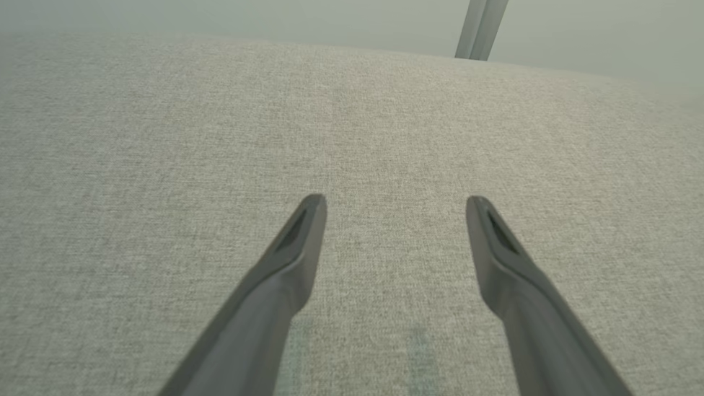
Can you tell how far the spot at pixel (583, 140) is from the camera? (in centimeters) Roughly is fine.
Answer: Looks like 25 centimeters.
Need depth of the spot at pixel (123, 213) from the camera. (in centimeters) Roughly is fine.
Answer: Close to 17 centimeters.
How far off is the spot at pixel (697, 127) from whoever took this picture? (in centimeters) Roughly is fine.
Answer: It's 29 centimeters away.
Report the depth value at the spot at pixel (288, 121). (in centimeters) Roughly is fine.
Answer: That's 23 centimeters.
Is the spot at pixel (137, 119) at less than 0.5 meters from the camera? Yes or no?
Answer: Yes.
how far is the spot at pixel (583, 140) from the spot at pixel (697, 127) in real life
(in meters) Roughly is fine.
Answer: The distance is about 0.16 meters.
